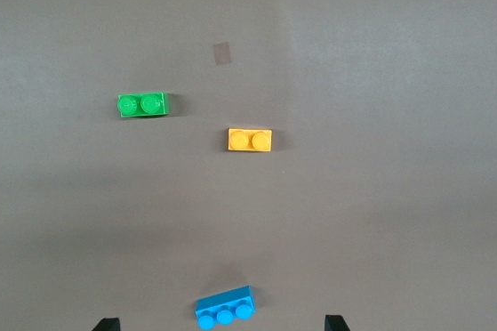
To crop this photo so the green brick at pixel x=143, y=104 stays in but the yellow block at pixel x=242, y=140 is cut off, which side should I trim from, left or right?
right

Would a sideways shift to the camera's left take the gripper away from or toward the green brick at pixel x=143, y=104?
toward

